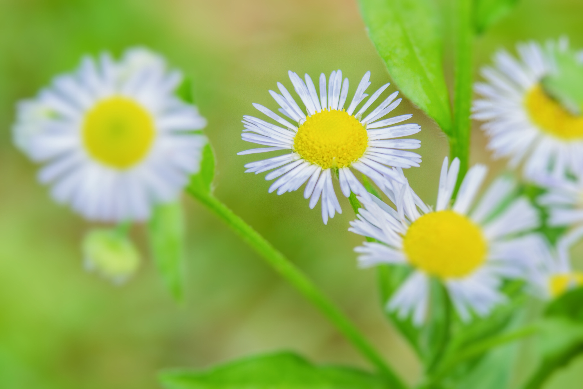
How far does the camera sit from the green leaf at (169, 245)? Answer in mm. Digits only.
100
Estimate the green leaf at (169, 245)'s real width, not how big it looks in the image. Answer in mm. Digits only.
4
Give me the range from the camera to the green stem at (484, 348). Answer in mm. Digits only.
89
